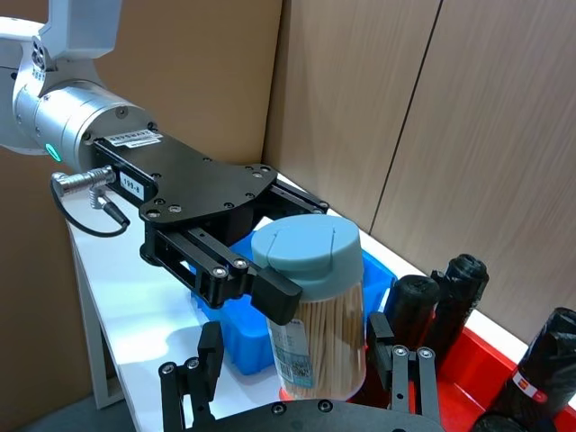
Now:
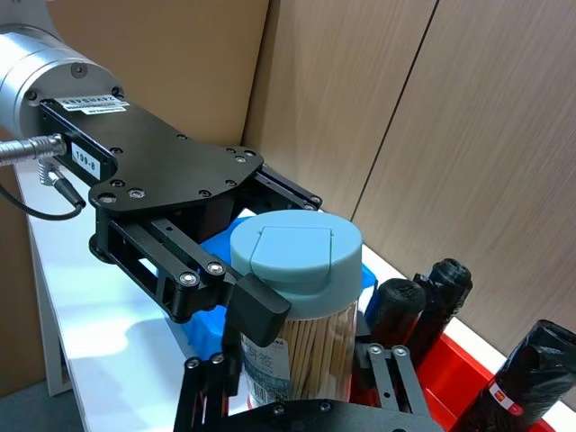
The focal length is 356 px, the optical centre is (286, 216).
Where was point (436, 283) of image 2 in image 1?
[453, 278]
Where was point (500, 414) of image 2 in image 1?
[526, 402]
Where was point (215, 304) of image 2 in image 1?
[242, 293]
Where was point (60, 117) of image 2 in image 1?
[110, 152]
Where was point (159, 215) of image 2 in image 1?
[194, 225]
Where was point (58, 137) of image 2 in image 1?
[109, 168]
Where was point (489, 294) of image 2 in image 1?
[513, 289]
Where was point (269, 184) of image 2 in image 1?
[283, 195]
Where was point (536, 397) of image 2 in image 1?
[559, 383]
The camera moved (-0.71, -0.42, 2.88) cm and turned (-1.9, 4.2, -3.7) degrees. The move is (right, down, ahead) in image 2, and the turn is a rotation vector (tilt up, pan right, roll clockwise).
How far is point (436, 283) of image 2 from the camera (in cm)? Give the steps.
Same point in image 1: (453, 278)
Lens distortion: small
Corrected for the turn = (453, 278) rotated by (1.9, -4.2, 3.7) degrees = (418, 274)
Shift in x = 418 − 436 = -18 px
Pixels from centre = 418 − 286 = 132 px
Depth = (focal length × move right − pixels from centre × move ahead) ÷ shift = (356 × (-0.71) − 132 × 2.88) ÷ (-18) = (-252.76 − 380.16) ÷ (-18) = -632.92 ÷ (-18) = 35.2 cm
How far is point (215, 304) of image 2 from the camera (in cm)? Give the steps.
Same point in image 1: (242, 293)
Lens distortion: small
Corrected for the turn = (242, 293) rotated by (1.9, -4.2, 3.7) degrees = (211, 278)
Shift in y = 278 − 304 = -26 px
Pixels from centre = 278 − 216 = 62 px
Depth = (focal length × move down − pixels from centre × move ahead) ÷ shift = (356 × (-0.42) − 62 × 2.88) ÷ (-26) = (-149.52 − 178.56) ÷ (-26) = -328.08 ÷ (-26) = 12.6 cm
